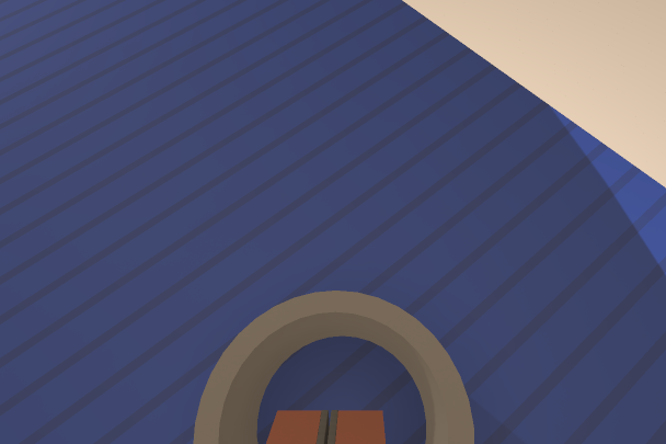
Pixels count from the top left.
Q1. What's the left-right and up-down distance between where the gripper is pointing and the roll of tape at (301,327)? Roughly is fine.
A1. Move the gripper 0.01 metres left and 0.02 metres up.

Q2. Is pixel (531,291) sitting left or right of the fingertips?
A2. Right, as far as I can tell.

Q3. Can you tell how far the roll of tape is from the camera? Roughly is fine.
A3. Somewhere near 0.15 metres.

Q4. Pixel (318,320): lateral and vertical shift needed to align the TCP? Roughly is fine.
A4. Approximately 0.01 metres left and 0.02 metres up.

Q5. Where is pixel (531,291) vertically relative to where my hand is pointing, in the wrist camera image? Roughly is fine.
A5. Should be 0.02 metres up.

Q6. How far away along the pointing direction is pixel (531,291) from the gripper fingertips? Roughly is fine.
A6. That'd be 0.08 metres.

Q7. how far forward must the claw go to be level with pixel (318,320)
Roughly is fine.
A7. About 0.04 metres, forward only.

